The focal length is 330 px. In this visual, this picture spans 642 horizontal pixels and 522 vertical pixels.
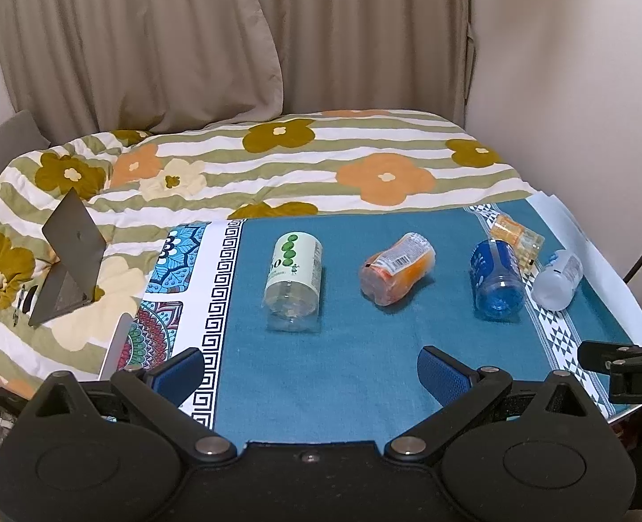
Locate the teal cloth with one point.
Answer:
(353, 365)

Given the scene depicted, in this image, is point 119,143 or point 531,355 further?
point 119,143

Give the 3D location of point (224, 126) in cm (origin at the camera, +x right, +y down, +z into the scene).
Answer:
(-40.1, -57.0, 127.5)

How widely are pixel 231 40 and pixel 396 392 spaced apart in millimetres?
1403

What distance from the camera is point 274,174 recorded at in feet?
3.26

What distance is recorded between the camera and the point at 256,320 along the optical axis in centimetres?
39.3

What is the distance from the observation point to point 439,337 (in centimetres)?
36.5

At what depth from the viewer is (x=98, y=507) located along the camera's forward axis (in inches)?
1.32

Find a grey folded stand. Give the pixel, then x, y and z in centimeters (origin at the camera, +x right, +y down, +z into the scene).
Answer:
[71,258], at (-57.1, -1.1, 60.3)

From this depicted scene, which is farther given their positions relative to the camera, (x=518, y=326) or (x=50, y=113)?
(x=50, y=113)

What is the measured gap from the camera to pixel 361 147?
3.546 ft

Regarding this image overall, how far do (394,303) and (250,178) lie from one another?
0.74 metres

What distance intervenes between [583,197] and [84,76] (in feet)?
6.89

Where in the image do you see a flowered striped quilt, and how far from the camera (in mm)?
[317, 166], 1015 mm

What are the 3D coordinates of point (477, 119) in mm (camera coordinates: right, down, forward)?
(737, -669, 1331)

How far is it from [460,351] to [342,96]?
1.42m

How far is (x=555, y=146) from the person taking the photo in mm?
887

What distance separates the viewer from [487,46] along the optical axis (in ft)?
3.55

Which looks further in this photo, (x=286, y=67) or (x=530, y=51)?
(x=286, y=67)

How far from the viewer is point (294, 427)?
0.30 meters
